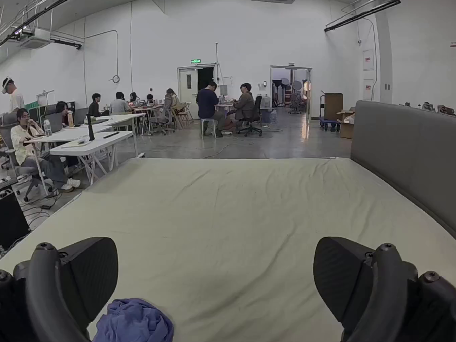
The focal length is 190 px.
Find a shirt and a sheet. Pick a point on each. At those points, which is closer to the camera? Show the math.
Shirt: at (206, 99), depth ≈ 415.2 cm
Sheet: at (215, 239), depth ≈ 68.0 cm
Compare the depths: 68.0 < 415.2
Closer to the camera: sheet
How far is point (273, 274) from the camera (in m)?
0.497
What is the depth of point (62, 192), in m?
1.868
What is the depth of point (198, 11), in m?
6.082
